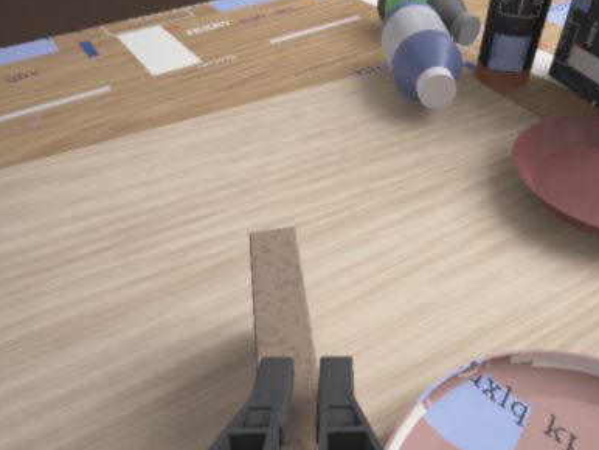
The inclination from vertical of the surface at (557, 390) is 69 deg.
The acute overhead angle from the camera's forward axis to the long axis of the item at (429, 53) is 4 deg.
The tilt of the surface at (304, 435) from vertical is 90 deg.
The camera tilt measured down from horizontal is 45 deg.
